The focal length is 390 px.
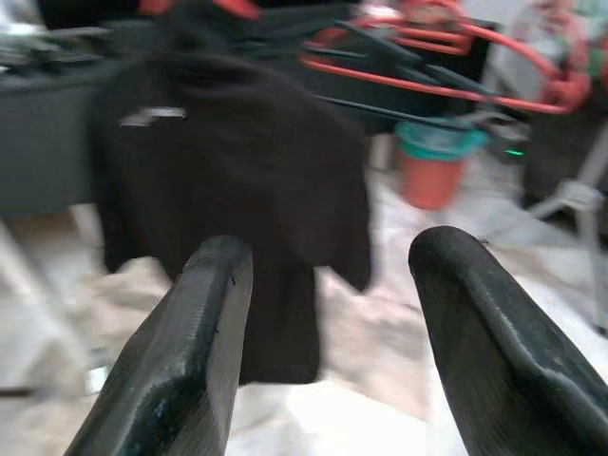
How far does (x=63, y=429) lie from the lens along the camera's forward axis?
2.735ft

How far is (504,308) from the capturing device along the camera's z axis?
0.064 m

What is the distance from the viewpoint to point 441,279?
0.275 feet

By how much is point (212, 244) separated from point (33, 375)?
112.8 centimetres

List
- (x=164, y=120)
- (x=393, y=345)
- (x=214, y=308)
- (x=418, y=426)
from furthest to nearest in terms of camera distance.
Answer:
(x=393, y=345) > (x=418, y=426) > (x=164, y=120) > (x=214, y=308)

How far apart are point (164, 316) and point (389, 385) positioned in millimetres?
943

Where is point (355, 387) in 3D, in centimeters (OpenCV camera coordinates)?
(11.6, 38.4, 90.4)

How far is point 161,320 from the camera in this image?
2.48 inches

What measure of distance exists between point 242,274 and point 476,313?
0.047 m

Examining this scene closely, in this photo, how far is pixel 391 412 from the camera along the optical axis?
0.860 m

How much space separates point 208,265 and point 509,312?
5.5 cm

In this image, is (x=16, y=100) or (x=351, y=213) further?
(x=16, y=100)

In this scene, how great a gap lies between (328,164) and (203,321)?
1.117ft

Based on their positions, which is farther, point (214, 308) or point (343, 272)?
point (343, 272)

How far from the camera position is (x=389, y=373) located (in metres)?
0.927

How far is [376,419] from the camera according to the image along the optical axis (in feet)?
2.792

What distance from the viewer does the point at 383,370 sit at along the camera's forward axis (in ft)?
3.061

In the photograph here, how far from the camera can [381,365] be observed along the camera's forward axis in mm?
941

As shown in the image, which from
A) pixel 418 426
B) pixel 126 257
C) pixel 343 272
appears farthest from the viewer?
pixel 418 426

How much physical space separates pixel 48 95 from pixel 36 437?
0.754m

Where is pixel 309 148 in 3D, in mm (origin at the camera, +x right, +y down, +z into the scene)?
(3, -74, 381)

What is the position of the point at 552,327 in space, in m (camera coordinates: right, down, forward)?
(0.040, 0.017, 0.062)

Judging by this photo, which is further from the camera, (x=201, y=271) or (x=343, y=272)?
(x=343, y=272)
